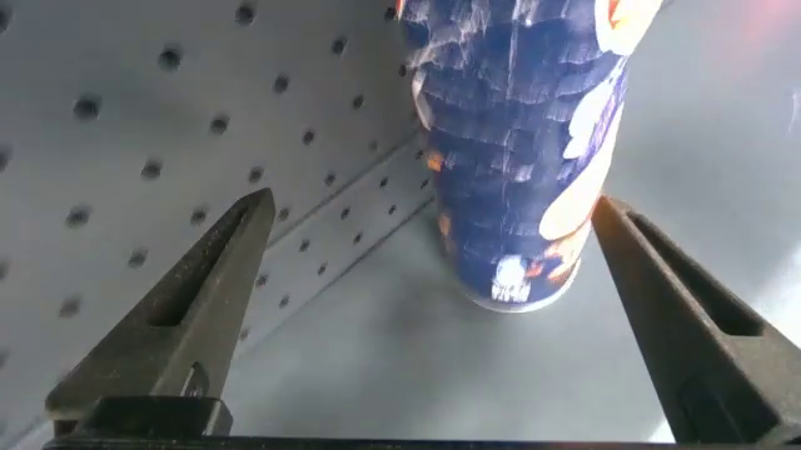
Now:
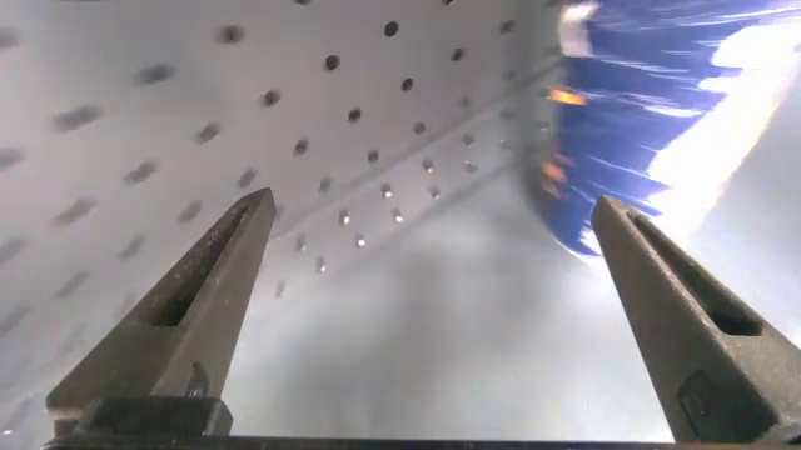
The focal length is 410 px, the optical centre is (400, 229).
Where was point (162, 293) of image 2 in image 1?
on the gripper
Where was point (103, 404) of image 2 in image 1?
on the gripper
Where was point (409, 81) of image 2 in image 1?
[312, 133]
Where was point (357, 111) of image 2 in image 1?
[257, 171]
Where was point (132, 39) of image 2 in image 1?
out of view
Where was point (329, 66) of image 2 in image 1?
[216, 128]
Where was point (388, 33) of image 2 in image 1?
[278, 86]
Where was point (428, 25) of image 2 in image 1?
[322, 75]
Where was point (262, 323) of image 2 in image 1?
hidden
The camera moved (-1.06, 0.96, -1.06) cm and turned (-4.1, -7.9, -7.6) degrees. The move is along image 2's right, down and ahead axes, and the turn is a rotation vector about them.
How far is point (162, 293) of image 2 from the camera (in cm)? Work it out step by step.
Same point in image 1: it moves with the camera, so can't triangulate
Depth by eye ≈ 8.5 cm
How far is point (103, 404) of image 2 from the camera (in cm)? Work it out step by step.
Same point in image 1: it moves with the camera, so can't triangulate
Depth by eye ≈ 6.3 cm
